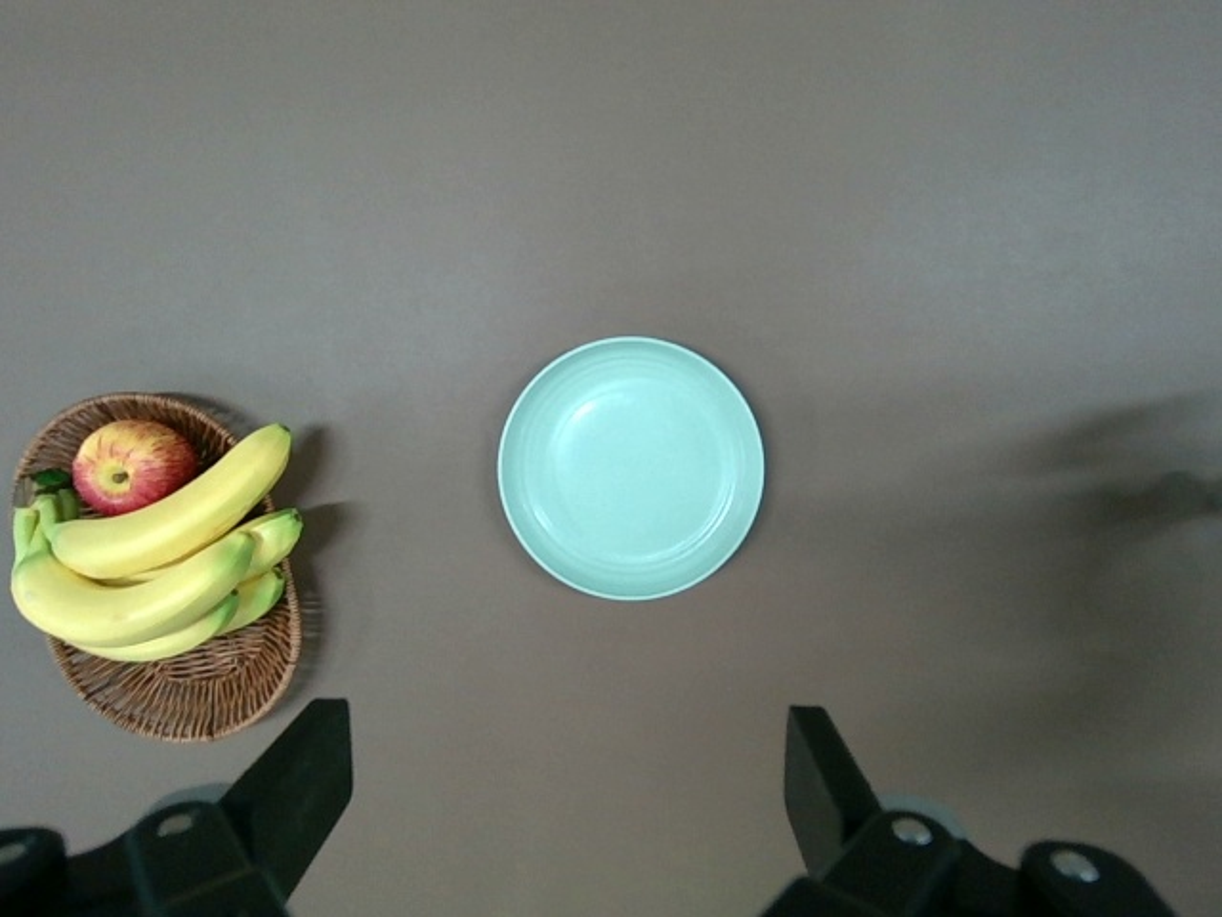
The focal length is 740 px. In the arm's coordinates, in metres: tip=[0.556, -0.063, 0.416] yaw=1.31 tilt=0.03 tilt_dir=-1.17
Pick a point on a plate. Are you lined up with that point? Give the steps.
Plate: at (631, 463)
Going straight down, the gripper lands at: (617, 490)
Error right in the picture ≈ 0.011 m
Error up in the picture ≈ 0.022 m
Picture right, in the arm's axes = (cos(yaw), sin(yaw)) = (cos(1.31), sin(1.31)) = (0.258, 0.966)
Picture up, in the arm's axes = (-sin(yaw), cos(yaw)) = (-0.966, 0.258)
Move = error right × picture right + error up × picture up = 0.011 × (0.258, 0.966) + 0.022 × (-0.966, 0.258) = (-0.018, 0.016) m
Target = tip + move = (0.556, -0.063) + (-0.018, 0.016) = (0.538, -0.047) m
Distance to move = √((-0.018)² + 0.016²) = 0.024 m
Lined up (within 0.02 m)? 0.024 ≥ 0.02, so no
